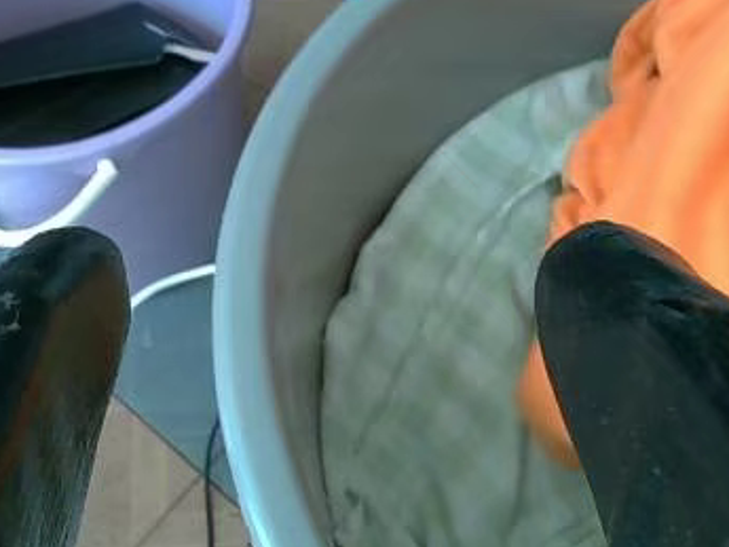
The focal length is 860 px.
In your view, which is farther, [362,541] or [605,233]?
[362,541]

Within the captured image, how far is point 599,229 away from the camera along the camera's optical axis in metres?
0.102

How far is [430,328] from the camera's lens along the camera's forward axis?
327 millimetres

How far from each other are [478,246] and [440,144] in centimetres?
4.4

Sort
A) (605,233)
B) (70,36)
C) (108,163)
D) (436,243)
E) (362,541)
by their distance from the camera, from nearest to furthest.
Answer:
(605,233)
(362,541)
(436,243)
(108,163)
(70,36)

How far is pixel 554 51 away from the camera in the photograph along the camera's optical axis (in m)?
0.345

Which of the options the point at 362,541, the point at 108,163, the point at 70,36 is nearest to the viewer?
the point at 362,541

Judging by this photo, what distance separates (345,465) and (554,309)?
213 millimetres

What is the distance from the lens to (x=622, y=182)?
0.856 ft

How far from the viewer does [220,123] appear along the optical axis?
0.657 m

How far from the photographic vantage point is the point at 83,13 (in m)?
0.792

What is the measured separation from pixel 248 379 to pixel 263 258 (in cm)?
3.5

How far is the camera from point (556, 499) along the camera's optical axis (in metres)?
0.298

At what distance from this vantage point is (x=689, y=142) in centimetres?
22.8

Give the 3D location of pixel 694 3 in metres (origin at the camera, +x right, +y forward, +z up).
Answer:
(0.110, 0.291, 0.091)

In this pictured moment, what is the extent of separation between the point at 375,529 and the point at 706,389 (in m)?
0.238

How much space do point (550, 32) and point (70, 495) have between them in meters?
0.298

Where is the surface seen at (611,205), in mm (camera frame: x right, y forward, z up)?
(73, 262, 20)

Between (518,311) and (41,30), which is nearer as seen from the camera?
(518,311)

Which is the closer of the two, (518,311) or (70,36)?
(518,311)

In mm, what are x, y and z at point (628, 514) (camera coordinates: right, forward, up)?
(25, 87, -23)

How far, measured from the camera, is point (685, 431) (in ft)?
0.239

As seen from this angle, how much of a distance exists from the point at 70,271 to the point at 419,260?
0.259m
